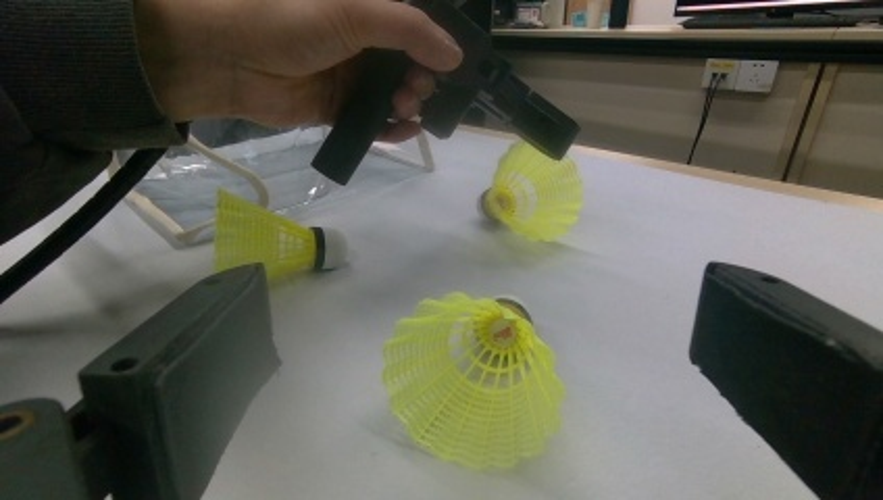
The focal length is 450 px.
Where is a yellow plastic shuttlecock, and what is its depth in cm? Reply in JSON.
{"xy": [259, 236], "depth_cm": 25.2}
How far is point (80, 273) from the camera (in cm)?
29.8
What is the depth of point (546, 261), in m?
0.293
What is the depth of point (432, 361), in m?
0.181
